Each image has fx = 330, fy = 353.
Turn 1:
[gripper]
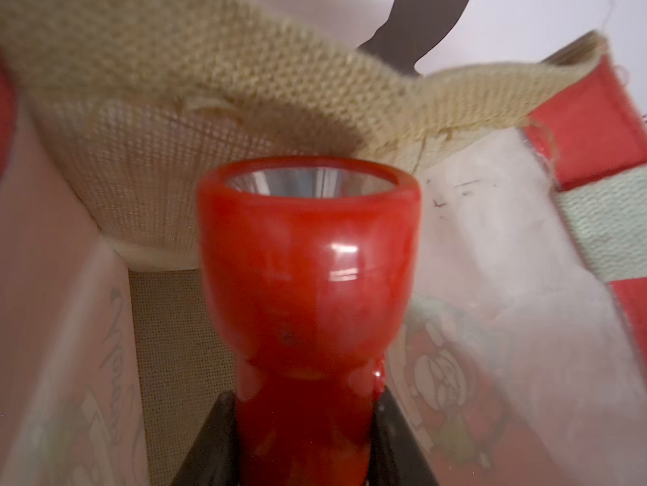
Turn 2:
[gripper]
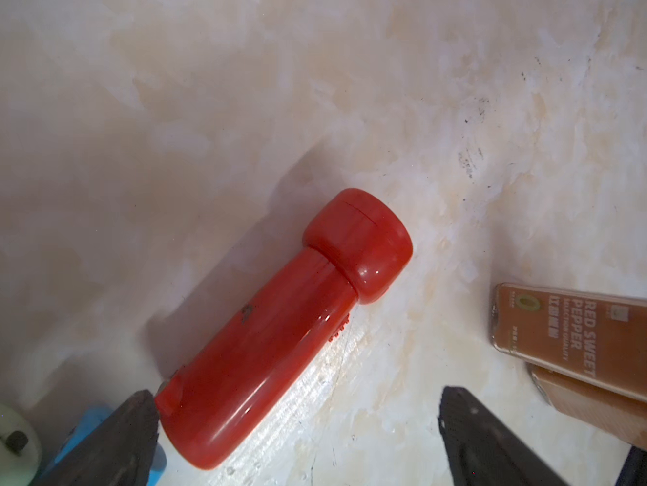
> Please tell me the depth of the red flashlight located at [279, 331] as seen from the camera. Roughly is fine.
13 centimetres
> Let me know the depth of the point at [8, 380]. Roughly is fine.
12 centimetres
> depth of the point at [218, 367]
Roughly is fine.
13 centimetres
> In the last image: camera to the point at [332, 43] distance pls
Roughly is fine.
18 centimetres
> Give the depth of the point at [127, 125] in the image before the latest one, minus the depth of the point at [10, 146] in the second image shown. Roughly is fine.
-5 centimetres
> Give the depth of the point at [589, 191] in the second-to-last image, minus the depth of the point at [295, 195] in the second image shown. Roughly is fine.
-4 centimetres
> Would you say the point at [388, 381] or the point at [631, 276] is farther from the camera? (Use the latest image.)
The point at [631, 276]
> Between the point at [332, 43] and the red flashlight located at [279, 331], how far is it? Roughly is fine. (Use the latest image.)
15 centimetres
